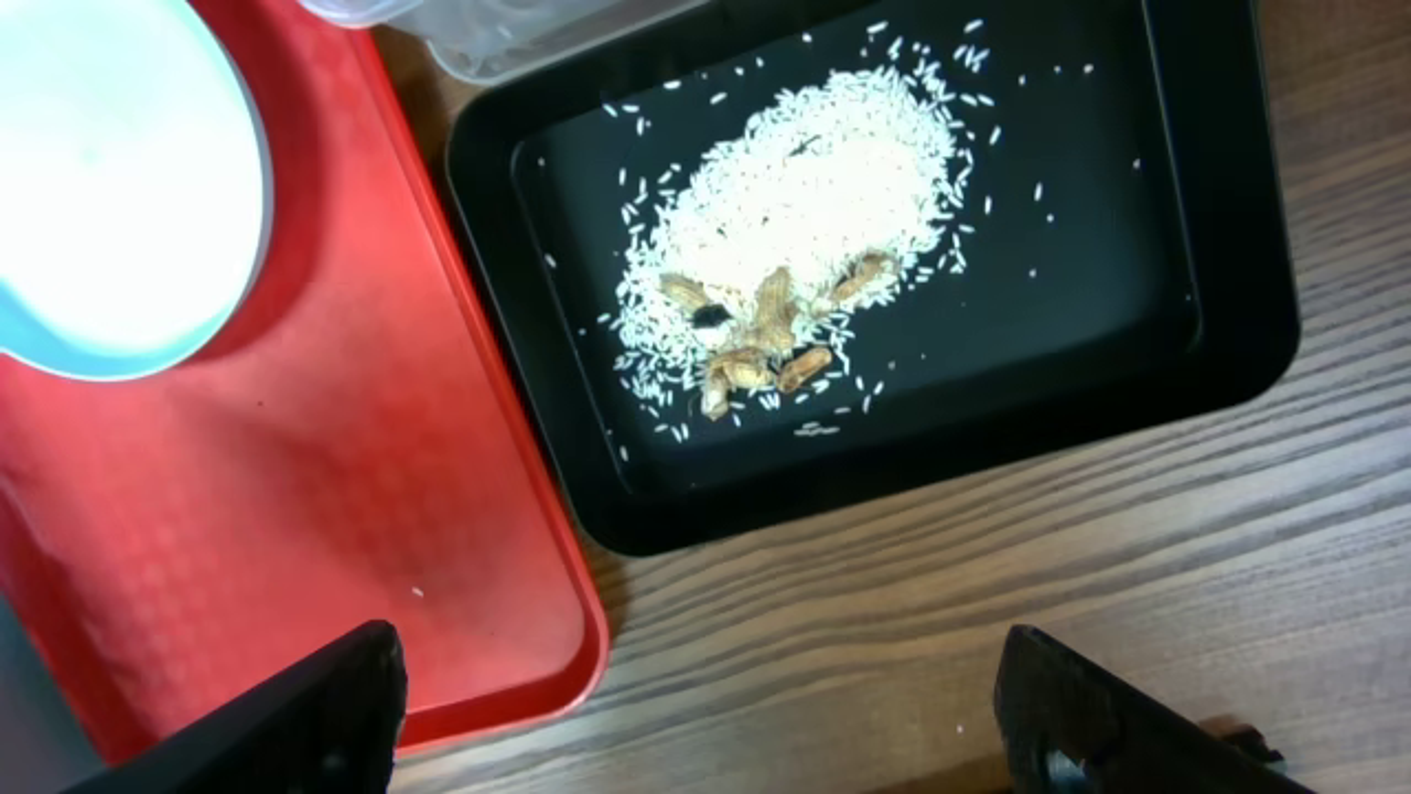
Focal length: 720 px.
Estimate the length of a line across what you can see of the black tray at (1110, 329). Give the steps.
Physical size ≈ 27.2 cm
Edge pixels: (499, 326), (1268, 130)
Apparent size = √((1268 − 499)² + (326 − 130)²) = 794 px
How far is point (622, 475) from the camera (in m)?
0.32
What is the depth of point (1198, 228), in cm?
26.7
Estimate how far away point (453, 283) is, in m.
0.31
